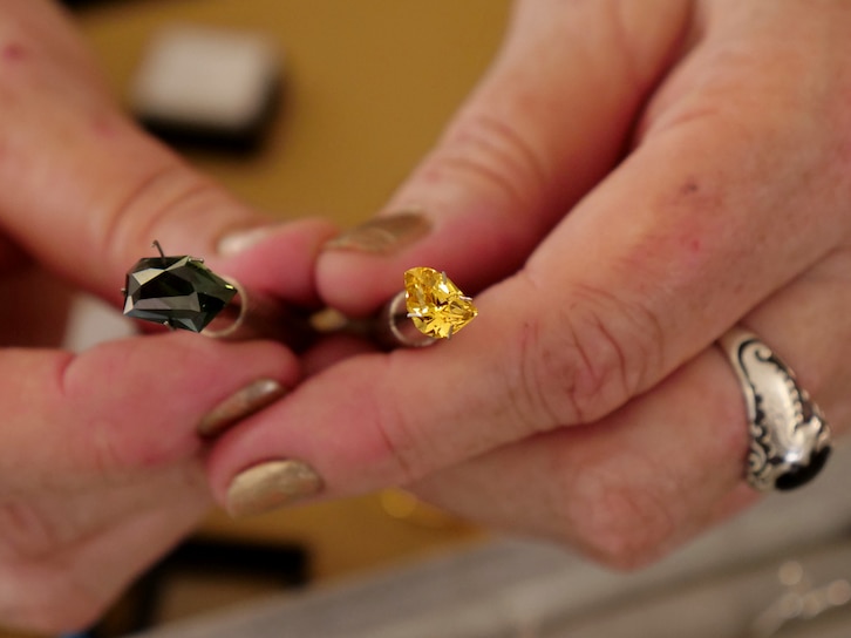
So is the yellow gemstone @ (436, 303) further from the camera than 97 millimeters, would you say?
Yes.

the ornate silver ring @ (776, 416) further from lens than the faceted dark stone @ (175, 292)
Yes.

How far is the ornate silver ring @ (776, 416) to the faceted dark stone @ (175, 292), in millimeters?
Best guess: 81 millimeters.

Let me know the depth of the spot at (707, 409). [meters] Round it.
It's 0.16 meters away.

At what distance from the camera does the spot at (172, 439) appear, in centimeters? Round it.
16 centimeters.

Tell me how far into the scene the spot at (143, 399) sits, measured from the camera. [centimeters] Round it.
About 16 centimeters from the camera.

